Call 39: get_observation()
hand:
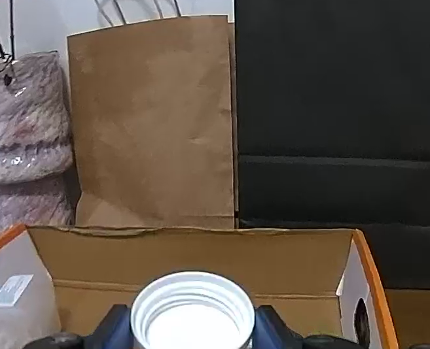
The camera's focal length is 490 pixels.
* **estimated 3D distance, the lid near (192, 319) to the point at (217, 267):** 0.31 meters
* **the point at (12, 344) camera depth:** 0.30 meters
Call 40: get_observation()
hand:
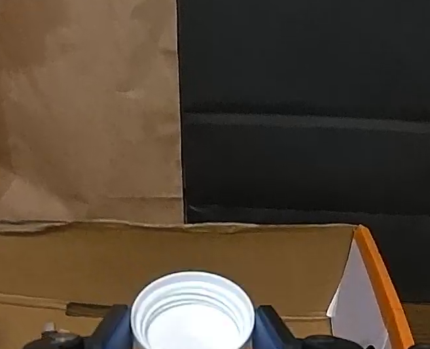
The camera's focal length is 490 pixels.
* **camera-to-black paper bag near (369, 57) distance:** 0.28 meters
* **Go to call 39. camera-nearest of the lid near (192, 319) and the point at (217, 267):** the lid near (192, 319)
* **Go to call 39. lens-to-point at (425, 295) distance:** 0.43 meters
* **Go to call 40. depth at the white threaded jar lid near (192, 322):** 0.14 meters
